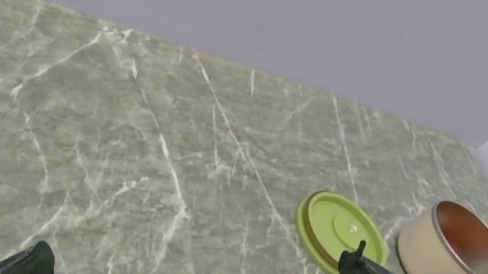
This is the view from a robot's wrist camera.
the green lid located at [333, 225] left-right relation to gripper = right
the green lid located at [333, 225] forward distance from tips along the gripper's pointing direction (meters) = 0.242
